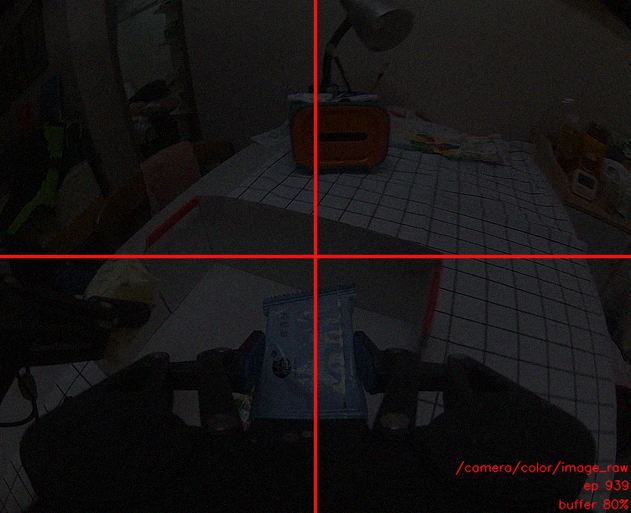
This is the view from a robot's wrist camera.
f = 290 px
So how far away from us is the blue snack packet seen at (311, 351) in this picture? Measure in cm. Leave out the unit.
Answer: 13.7
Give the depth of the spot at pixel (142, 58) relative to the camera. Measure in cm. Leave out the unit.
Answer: 243.5
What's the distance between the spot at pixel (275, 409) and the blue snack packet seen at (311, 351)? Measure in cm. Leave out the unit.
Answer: 3.4
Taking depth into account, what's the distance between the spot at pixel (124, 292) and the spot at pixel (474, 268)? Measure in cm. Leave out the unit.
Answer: 41.2
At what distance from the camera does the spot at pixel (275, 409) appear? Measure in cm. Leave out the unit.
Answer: 11.3
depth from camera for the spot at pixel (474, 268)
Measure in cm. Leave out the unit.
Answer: 37.2
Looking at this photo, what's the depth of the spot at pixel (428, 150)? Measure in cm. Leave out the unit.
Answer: 63.5
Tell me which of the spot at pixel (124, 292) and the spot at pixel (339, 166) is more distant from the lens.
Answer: spot at pixel (339, 166)
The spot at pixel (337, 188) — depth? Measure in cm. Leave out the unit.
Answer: 53.1
